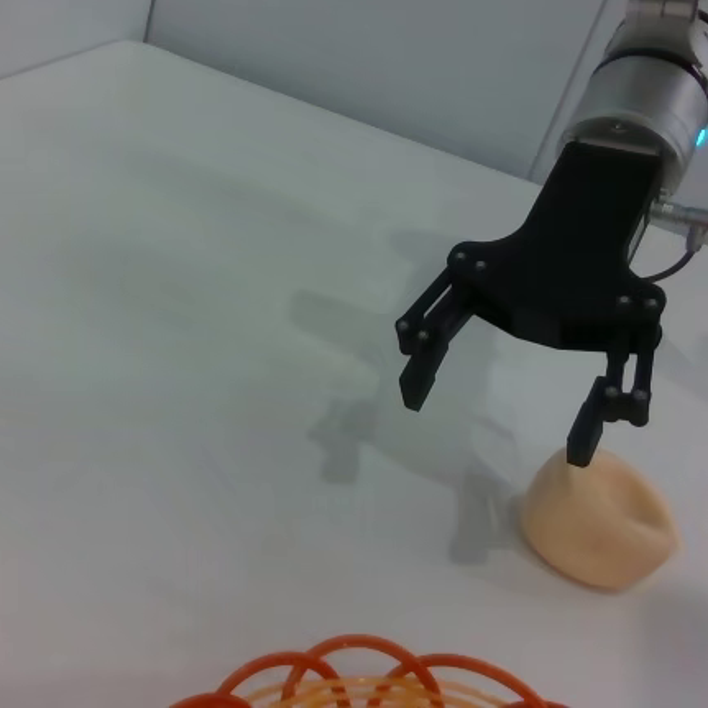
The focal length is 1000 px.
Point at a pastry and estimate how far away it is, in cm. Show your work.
Pixel: (602, 523)
Edge pixels: (551, 566), (641, 476)
Apparent size = √((641 − 551)² + (566 − 476)²) = 127 px
Physical size ≈ 5.7 cm
Distance = focal length × physical size / apparent size = 1000 × 5.7 / 127 = 44.9 cm
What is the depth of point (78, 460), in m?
0.411
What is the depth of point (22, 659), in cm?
32.3
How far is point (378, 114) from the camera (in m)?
0.935
